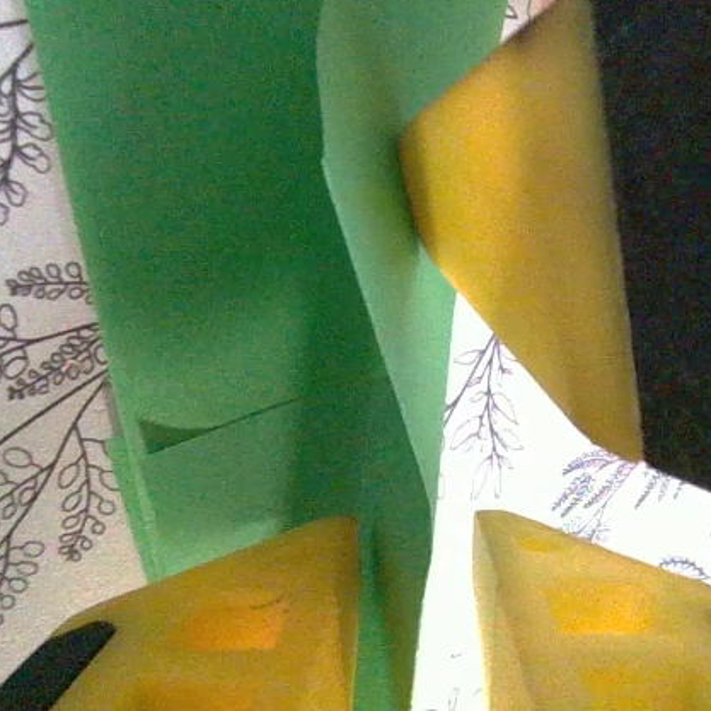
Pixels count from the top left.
Give the lateral move that would center the gripper on the green paper sheet seen at (268, 413). [cm] Number only. Positive means right.
=> -2.2
What forward advance puts the fingertips level with the green paper sheet seen at (268, 413)? [cm] Number only.
=> 1.0
